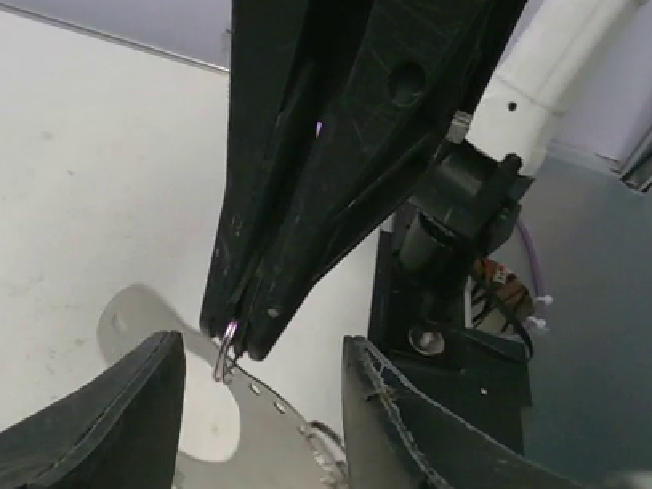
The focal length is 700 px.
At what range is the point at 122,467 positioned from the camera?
9.0 cm

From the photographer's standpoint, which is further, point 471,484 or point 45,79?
point 45,79

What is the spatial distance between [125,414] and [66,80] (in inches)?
26.54

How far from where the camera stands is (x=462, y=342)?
0.578m

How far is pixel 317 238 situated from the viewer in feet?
0.545

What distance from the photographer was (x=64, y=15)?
0.825m

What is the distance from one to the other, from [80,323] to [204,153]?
236 millimetres

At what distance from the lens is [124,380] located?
0.358ft

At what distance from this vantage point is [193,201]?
0.620 metres

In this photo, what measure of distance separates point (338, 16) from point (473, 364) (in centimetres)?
44.7

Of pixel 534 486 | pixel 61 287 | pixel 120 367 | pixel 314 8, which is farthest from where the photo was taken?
pixel 61 287

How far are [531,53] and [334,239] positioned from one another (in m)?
0.361

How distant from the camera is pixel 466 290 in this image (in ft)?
2.050

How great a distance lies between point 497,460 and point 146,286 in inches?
19.00

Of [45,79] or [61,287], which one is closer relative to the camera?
[61,287]

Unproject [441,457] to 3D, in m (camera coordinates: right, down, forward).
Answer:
(0.013, 0.025, 0.082)

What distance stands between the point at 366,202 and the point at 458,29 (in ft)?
0.159

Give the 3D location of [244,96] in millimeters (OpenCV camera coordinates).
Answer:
(-19, -34, 162)

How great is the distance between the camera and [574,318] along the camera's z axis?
2.112 feet

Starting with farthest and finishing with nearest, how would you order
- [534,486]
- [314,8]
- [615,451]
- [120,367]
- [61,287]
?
[615,451] → [61,287] → [314,8] → [120,367] → [534,486]

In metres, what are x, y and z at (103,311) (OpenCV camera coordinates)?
(-0.167, 0.050, 0.507)

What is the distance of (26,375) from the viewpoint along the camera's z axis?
0.454 metres

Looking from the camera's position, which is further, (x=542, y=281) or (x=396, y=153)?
(x=542, y=281)
